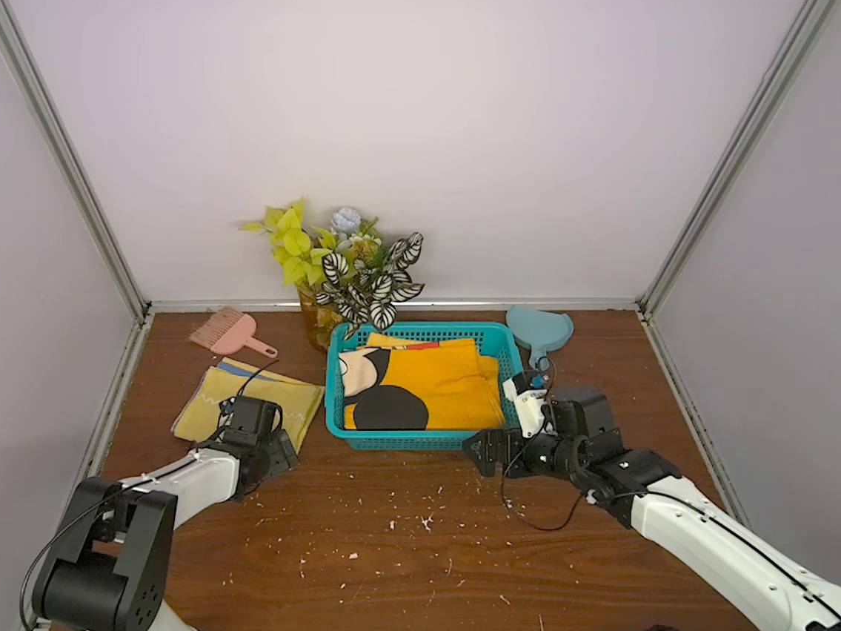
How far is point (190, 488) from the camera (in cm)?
57.0
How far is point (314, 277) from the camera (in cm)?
90.8
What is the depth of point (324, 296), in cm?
94.1
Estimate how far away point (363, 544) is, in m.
0.888
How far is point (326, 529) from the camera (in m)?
0.902
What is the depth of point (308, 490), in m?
0.953
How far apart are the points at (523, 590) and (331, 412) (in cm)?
41.7
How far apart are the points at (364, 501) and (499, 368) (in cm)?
36.3
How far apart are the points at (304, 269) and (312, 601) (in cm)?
53.8
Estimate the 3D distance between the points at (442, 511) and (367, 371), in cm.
28.4
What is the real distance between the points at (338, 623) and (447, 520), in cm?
23.8
